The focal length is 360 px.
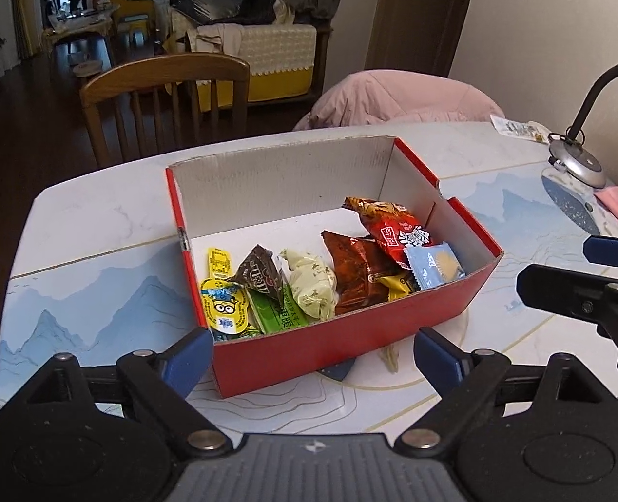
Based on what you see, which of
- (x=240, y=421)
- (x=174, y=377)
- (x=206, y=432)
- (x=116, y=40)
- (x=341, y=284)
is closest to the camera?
(x=206, y=432)

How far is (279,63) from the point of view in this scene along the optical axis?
6.036ft

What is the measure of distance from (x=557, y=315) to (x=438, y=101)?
63.8 centimetres

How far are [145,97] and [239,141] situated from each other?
6.611 ft

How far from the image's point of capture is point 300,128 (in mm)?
940

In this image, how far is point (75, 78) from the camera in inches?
99.31

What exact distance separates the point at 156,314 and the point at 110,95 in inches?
27.49

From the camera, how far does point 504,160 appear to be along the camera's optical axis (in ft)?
2.196

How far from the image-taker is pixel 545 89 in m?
0.885

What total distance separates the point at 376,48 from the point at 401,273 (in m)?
2.277

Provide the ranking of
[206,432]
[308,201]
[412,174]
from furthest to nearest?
1. [308,201]
2. [412,174]
3. [206,432]

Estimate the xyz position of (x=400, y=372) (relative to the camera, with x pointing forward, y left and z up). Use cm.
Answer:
(34.1, -9.0, -12.1)

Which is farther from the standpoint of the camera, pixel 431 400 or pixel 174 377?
pixel 431 400

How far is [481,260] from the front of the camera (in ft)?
1.128

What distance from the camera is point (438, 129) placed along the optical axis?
71.3 centimetres

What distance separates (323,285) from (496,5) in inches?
48.23

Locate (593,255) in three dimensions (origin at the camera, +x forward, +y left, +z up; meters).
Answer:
(0.178, -0.179, -0.004)

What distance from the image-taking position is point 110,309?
34.7 centimetres

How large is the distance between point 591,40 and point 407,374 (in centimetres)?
106.3

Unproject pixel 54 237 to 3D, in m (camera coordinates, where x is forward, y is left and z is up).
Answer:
(0.400, 0.340, 0.016)

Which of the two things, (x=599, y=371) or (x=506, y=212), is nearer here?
(x=599, y=371)

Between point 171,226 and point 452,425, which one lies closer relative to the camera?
point 452,425

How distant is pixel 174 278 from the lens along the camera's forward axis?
387mm
